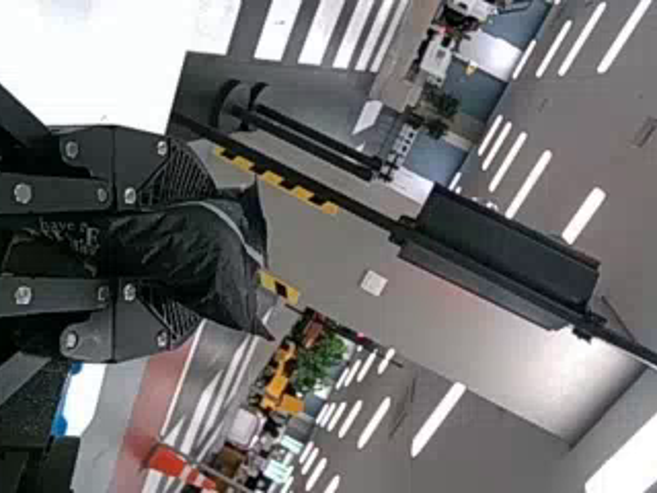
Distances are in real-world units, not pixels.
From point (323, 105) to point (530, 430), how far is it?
3.399 metres

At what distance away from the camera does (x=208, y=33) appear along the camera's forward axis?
6.953 feet

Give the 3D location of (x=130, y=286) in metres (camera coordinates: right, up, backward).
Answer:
(-0.072, -0.015, -0.167)

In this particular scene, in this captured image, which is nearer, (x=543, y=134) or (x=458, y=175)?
(x=543, y=134)

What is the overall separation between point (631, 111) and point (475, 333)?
3.213 m

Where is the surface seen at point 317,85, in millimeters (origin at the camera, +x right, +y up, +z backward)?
(-96, 1468, -4039)

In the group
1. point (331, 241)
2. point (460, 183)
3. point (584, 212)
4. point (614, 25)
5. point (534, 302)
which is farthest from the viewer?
point (460, 183)

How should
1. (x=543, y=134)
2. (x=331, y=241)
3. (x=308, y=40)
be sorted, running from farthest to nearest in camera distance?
(x=543, y=134)
(x=308, y=40)
(x=331, y=241)

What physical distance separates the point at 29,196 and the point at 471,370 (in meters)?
2.786

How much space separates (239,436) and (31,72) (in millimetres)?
8506

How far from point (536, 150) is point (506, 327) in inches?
192.22

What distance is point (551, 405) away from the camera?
2.535 meters

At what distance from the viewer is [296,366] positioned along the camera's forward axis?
821.9cm

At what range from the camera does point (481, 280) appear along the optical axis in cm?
177.1

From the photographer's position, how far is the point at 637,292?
273.8 cm

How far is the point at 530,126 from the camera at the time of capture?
23.518 ft

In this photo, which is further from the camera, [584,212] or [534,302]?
[584,212]

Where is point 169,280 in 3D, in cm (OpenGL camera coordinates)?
(-6.0, -1.3, -17.2)

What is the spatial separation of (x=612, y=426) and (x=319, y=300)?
179.4cm

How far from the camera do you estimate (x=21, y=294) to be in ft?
0.426

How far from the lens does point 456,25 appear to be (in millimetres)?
7591

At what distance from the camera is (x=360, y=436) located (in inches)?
275.23
